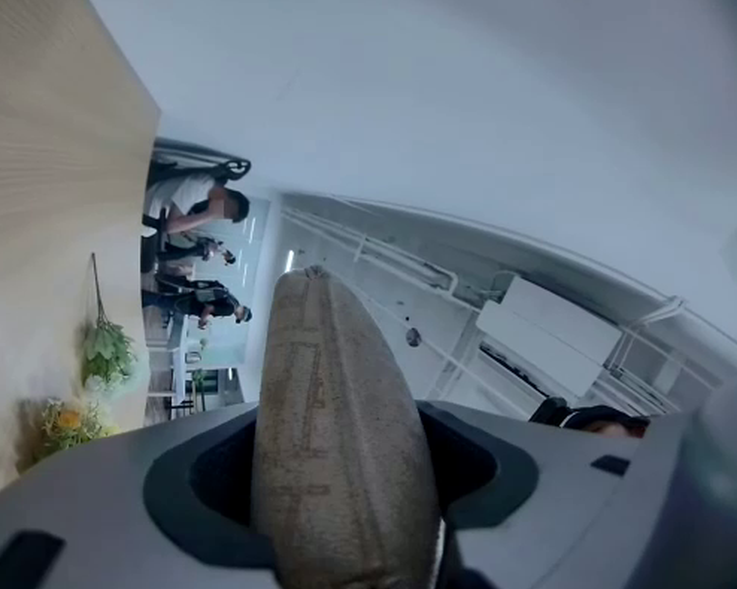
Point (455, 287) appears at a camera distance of 6 feet.
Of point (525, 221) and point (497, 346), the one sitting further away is point (497, 346).
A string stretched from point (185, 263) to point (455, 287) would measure 16 feet.
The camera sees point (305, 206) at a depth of 16 feet.
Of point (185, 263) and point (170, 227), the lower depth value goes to point (170, 227).
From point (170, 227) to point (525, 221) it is 6 feet.
